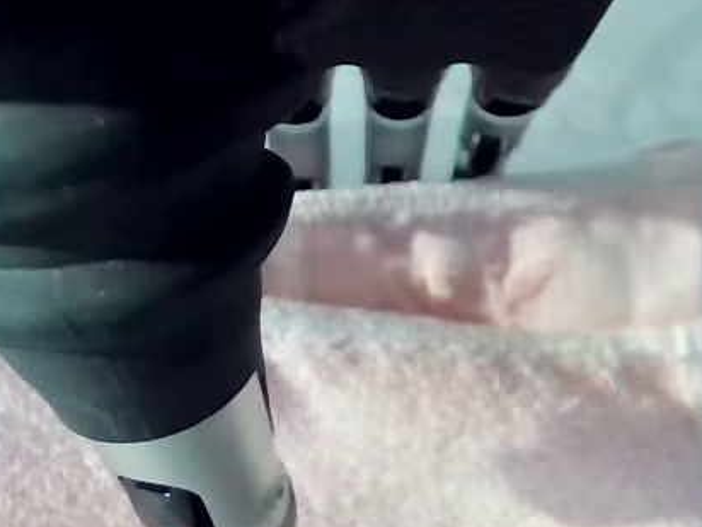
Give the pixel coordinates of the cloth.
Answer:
(493, 461)

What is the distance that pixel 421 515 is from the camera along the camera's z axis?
0.478 ft

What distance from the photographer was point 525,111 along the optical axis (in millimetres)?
117

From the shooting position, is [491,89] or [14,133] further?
[491,89]

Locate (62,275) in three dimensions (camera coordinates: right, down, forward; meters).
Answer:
(-0.031, 0.001, 0.056)

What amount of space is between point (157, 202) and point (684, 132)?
213 mm

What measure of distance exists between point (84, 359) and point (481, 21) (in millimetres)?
72

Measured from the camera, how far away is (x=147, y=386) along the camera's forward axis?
6.4 cm

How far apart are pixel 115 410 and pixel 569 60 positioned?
92mm

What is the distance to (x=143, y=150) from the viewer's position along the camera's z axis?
0.161 ft

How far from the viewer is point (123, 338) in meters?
0.060

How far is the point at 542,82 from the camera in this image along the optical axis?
10.1 cm

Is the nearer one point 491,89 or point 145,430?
point 145,430

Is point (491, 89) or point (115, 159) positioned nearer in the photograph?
point (115, 159)

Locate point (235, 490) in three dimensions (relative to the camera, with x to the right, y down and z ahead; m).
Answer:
(-0.019, 0.036, 0.082)

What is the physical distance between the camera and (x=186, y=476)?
0.073 meters

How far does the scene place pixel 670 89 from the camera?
197 mm
